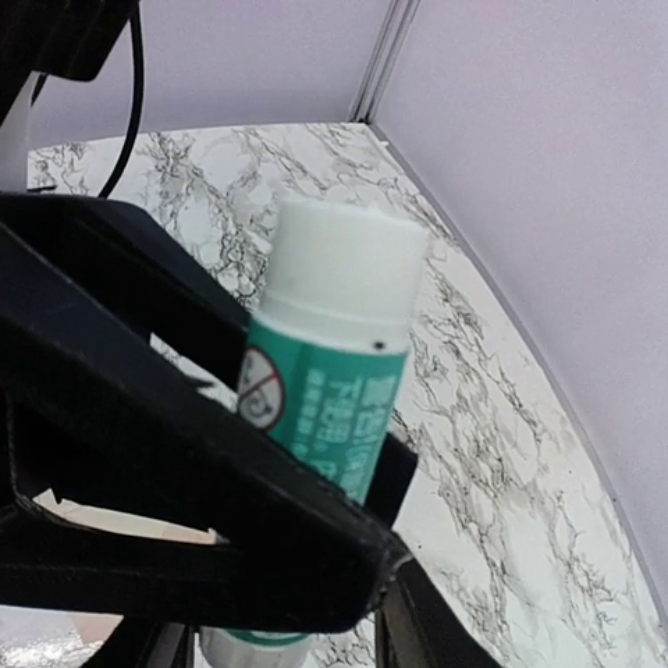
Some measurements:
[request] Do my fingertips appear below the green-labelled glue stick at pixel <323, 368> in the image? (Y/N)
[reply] Y.
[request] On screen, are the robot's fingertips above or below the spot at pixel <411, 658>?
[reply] The robot's fingertips appear above the spot at pixel <411, 658> in the picture.
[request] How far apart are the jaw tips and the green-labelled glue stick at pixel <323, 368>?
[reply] That's about 0.065 meters.
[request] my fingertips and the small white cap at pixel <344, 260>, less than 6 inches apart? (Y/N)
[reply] Y
